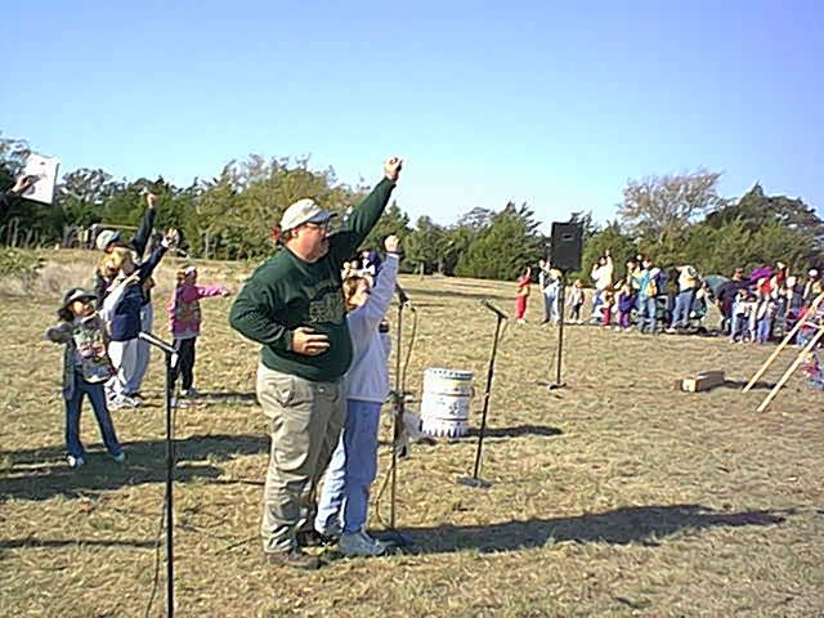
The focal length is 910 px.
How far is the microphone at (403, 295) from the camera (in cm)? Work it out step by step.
Edges: (397, 282), (402, 308)
Actual size parallel to the image plane ≈ 16.8 cm
Size in pixels = √((402 − 397)² + (308 − 282)²) = 26 px
Depth = focal length × actual size / size in pixels = 910 × 16.8 / 26 = 588.0 cm
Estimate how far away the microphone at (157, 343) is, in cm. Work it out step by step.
Edges: (139, 332), (177, 353)
Actual size parallel to the image plane ≈ 19.7 cm
Size in pixels = √((177 − 139)² + (353 − 332)²) = 43 px
Depth = focal length × actual size / size in pixels = 910 × 19.7 / 43 = 416.9 cm
